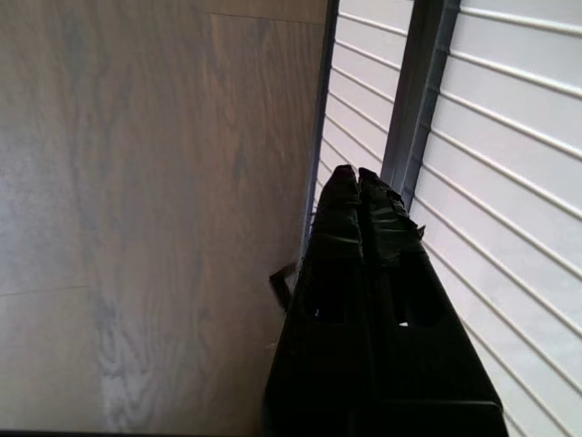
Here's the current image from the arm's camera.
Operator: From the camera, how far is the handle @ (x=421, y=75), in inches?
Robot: It's roughly 8.6 in from the lens.
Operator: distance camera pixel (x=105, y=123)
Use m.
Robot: About 0.460 m.
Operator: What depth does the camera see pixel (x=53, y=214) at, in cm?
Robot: 49.2 cm, roughly.
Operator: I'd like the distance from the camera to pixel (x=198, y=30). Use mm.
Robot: About 440 mm.
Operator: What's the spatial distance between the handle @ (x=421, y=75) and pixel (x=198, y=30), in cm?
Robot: I'd say 29.5 cm.
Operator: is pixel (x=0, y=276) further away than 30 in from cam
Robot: no
